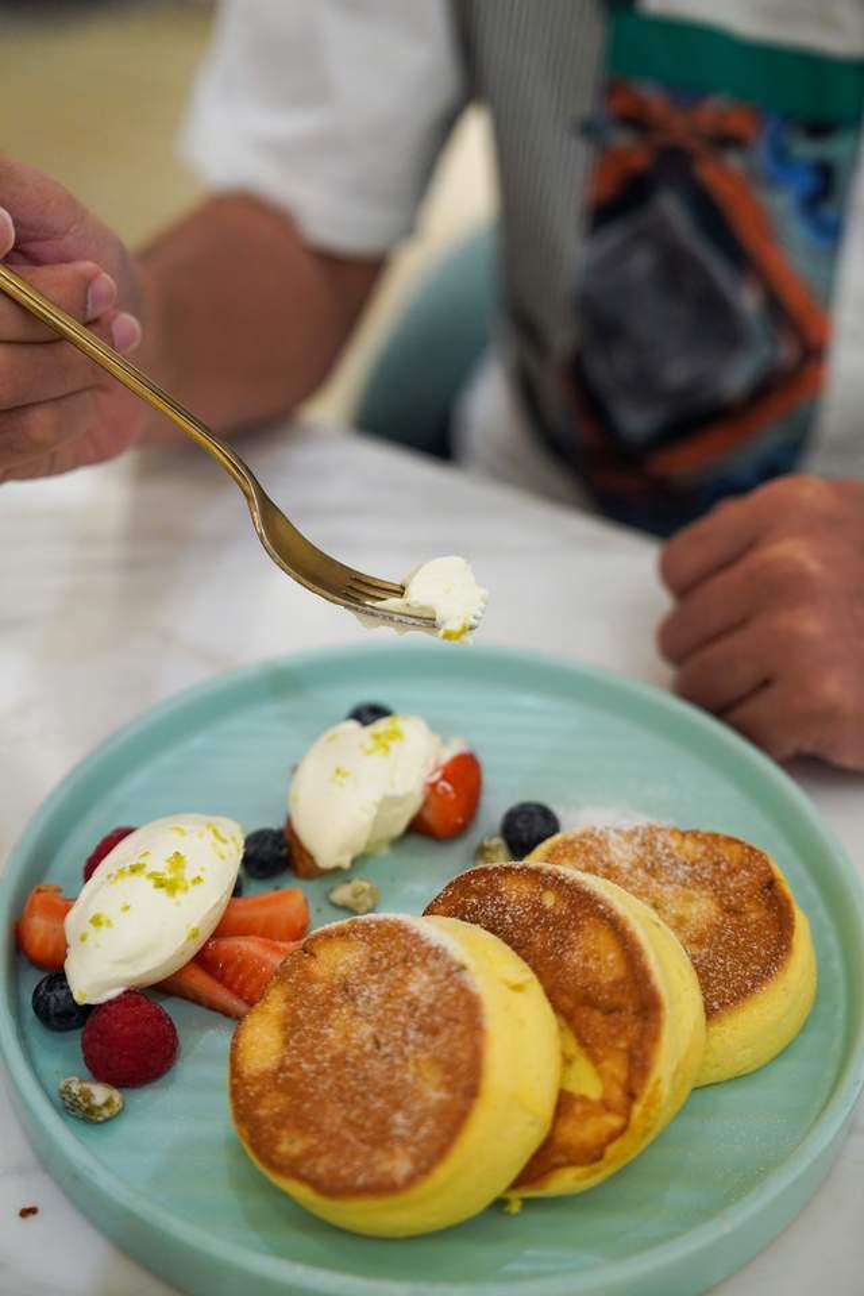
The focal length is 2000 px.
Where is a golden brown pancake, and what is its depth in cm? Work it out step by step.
Pixel: (594, 1011)
Endpoints: (548, 866), (635, 1154)
Size in the image = √((635 − 548)² + (1154 − 866)²) = 301 px
Real size ≈ 7.9 cm
Depth = focal length × real size ÷ size in the image = 2000 × 7.9 ÷ 301 = 52.5 cm
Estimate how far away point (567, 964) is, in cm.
53.5
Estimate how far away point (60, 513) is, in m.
0.831
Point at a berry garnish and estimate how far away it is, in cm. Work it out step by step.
Pixel: (128, 1041)
Endpoints: (89, 1068), (166, 1014)
Size in the image = √((166 − 89)² + (1068 − 1014)²) = 94 px
Real size ≈ 2.6 cm
Depth = focal length × real size ÷ size in the image = 2000 × 2.6 ÷ 94 = 55.3 cm
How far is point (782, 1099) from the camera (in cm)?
55.2
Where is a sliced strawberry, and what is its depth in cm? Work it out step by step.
Pixel: (243, 963)
Endpoints: (196, 961), (281, 961)
Size in the image = 281 − 196 = 85 px
Real size ≈ 2.4 cm
Depth = focal length × real size ÷ size in the image = 2000 × 2.4 ÷ 85 = 56.5 cm
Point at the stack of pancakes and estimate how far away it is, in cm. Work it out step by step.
Pixel: (517, 1028)
Endpoints: (242, 1141), (797, 910)
Size in the image = √((797 − 242)² + (1141 − 910)²) = 601 px
Real size ≈ 15.7 cm
Depth = focal length × real size ÷ size in the image = 2000 × 15.7 ÷ 601 = 52.2 cm
